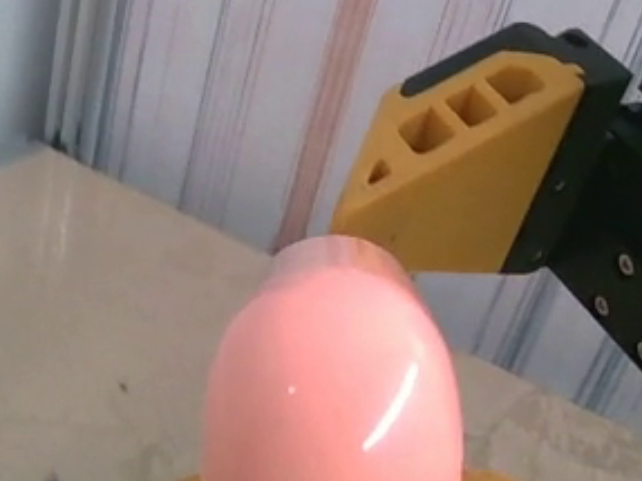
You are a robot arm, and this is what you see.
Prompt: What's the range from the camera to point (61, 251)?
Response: 26 in

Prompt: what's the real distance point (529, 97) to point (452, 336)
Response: 24 in

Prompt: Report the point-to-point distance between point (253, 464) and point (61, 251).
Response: 25 in

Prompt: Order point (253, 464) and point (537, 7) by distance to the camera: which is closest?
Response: Point (253, 464)

